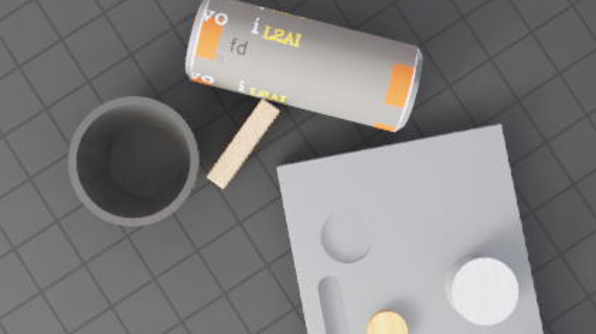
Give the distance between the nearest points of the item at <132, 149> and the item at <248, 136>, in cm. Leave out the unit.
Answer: 0.5
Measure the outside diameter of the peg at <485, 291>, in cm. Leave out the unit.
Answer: 3.9
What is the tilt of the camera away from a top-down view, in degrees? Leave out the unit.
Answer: 2
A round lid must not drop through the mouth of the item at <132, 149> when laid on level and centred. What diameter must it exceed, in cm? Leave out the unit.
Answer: 6.5
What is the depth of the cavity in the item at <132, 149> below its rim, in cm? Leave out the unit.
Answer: 4.7
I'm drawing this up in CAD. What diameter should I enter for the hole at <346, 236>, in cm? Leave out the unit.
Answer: 3.2
